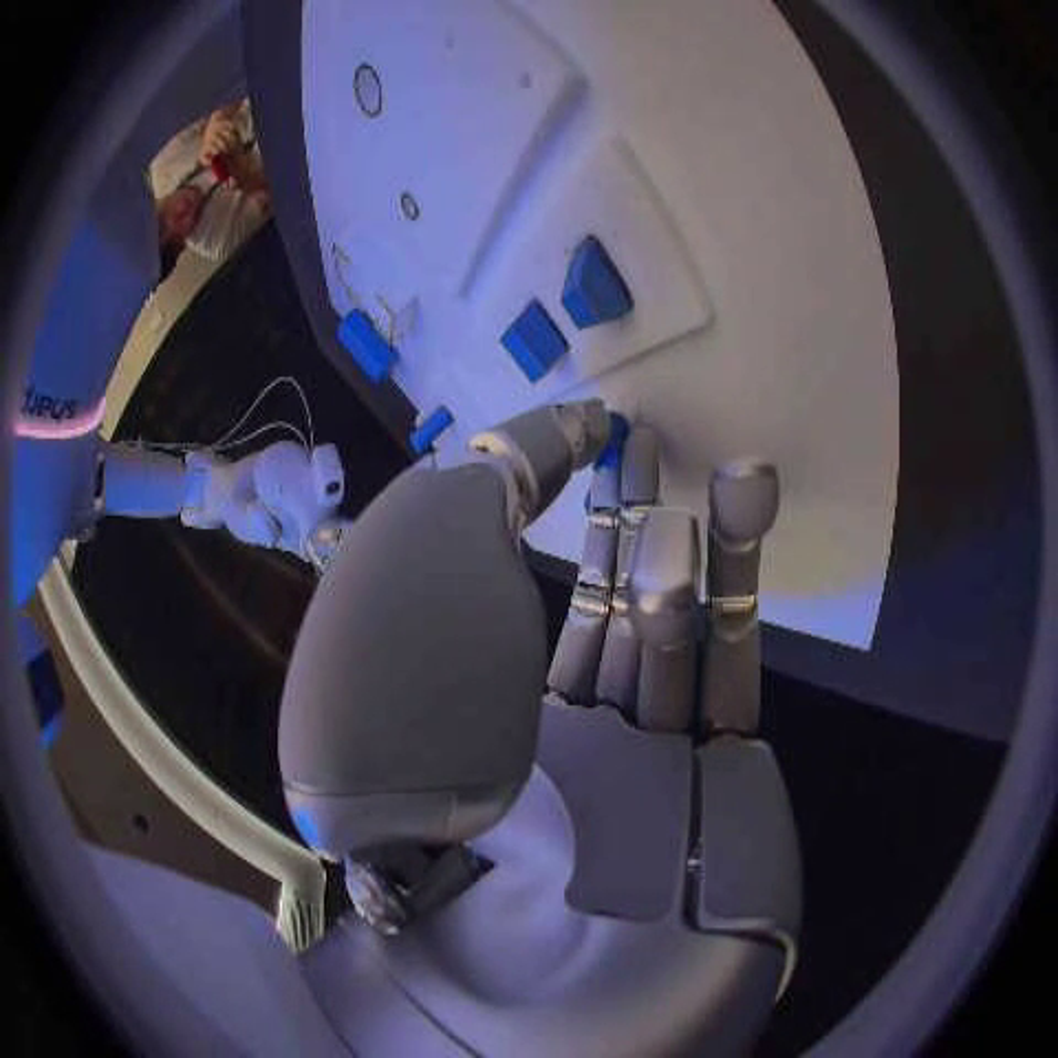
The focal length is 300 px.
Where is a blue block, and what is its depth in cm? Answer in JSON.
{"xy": [534, 340], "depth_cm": 10.7}
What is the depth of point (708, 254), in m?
0.062
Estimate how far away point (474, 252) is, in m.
0.105
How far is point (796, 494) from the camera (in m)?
0.091
